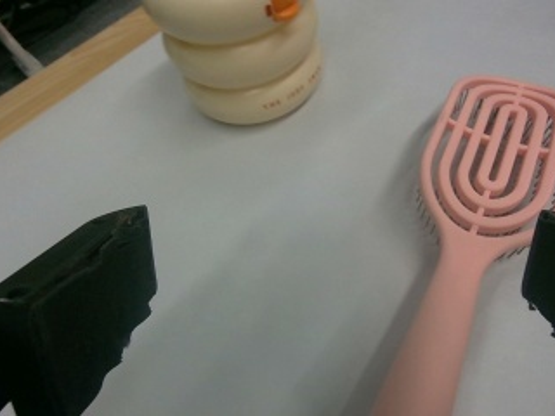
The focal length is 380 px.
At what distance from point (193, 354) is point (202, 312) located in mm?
21

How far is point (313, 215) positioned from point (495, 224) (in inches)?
3.80

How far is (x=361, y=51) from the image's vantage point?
29.0 cm

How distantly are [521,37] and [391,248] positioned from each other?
203mm

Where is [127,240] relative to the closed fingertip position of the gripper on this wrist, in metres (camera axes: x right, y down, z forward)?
(-0.048, 0.000, -0.034)

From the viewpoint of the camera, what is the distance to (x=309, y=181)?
0.772 feet

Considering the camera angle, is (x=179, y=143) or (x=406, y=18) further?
(x=406, y=18)

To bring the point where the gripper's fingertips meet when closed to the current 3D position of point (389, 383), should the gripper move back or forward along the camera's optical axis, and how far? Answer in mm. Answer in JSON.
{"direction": "forward", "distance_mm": 32}

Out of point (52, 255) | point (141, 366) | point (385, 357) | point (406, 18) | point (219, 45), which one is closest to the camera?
point (52, 255)

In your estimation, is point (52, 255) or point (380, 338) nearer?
point (52, 255)

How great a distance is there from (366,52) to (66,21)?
1771 millimetres

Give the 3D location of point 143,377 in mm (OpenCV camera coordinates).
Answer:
(-67, 85, 193)

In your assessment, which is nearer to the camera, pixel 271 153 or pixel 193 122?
pixel 271 153

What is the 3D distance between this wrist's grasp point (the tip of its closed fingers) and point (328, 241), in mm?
102

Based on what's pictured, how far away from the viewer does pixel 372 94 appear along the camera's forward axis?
0.867 feet

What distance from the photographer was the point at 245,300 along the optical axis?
0.20 m

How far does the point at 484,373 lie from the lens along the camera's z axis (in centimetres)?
16.3

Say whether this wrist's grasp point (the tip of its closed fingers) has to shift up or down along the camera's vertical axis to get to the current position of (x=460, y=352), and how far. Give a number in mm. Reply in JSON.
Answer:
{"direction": "down", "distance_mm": 52}

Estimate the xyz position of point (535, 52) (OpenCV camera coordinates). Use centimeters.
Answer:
(18.6, -11.2, 25.7)

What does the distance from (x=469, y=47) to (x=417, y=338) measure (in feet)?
0.76

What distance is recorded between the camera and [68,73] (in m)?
0.38

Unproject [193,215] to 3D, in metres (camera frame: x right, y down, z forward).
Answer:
(-0.052, 0.005, 0.238)

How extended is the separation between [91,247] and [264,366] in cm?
13.6

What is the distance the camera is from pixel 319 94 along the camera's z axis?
27.3 centimetres

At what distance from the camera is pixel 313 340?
0.609ft

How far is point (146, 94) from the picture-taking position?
30.9cm

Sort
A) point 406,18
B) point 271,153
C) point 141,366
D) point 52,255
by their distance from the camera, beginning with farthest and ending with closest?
1. point 406,18
2. point 271,153
3. point 141,366
4. point 52,255
